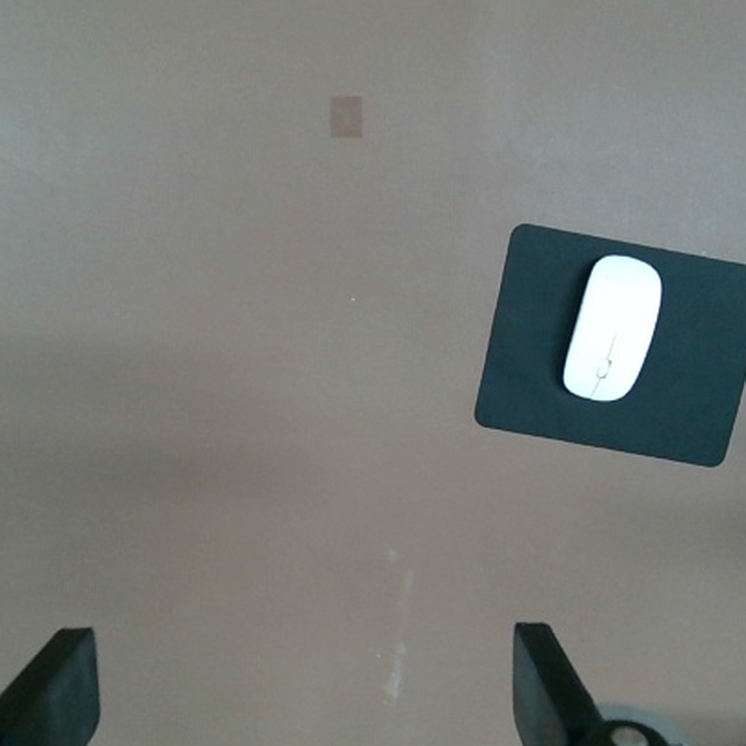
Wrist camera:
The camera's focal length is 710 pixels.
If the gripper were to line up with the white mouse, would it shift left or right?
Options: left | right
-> right
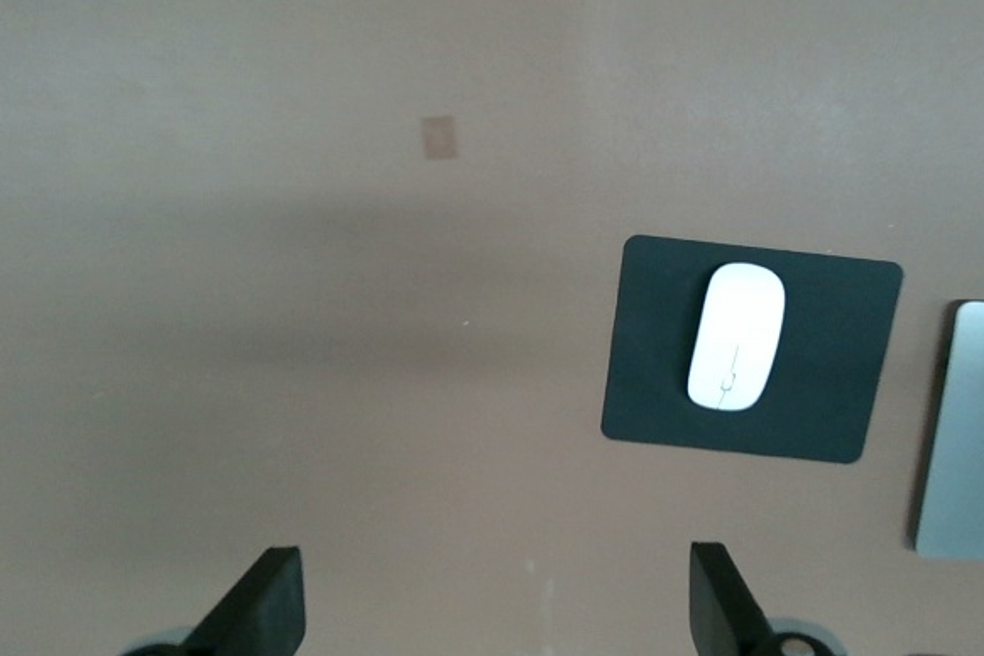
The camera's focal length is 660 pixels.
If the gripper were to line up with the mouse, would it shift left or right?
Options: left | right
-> right
